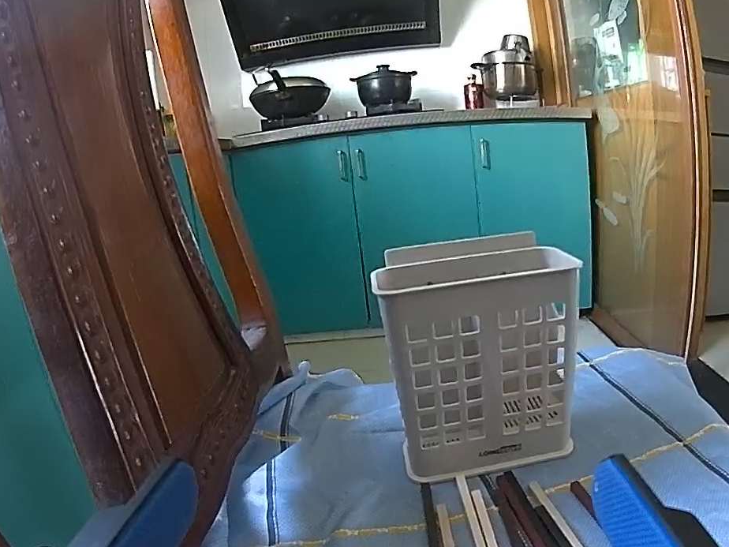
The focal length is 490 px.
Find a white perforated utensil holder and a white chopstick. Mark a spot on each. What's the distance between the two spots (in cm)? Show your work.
White perforated utensil holder: at (482, 330), depth ≈ 31.4 cm
White chopstick: at (443, 515), depth ≈ 31.7 cm
Offset across the image ≈ 12.9 cm
Depth offset = 31.7 − 31.4 = 0.3 cm
Distance = √(offset across the image² + depth offset²) = √(12.9² + 0.3²) = 12.9 cm
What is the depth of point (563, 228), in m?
1.601
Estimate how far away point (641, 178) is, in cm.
121.8
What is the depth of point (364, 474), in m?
0.365
